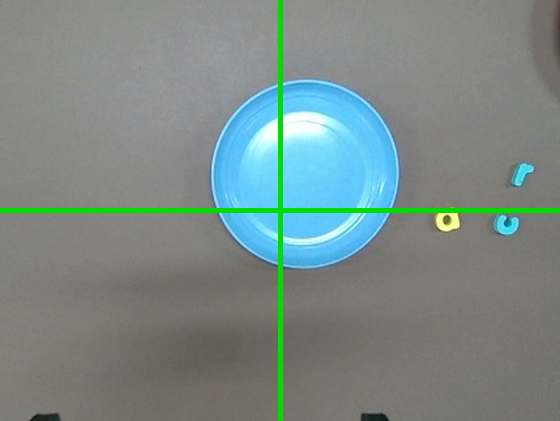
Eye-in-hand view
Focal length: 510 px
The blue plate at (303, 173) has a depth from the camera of 55.4 cm.
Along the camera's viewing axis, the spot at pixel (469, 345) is 60.0 cm out.
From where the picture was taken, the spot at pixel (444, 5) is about 55.4 cm away.
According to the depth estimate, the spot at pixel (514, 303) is 59.8 cm from the camera.
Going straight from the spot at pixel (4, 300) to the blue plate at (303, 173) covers 36.7 cm.
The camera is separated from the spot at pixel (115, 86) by 53.5 cm.
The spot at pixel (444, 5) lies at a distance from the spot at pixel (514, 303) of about 34.1 cm.
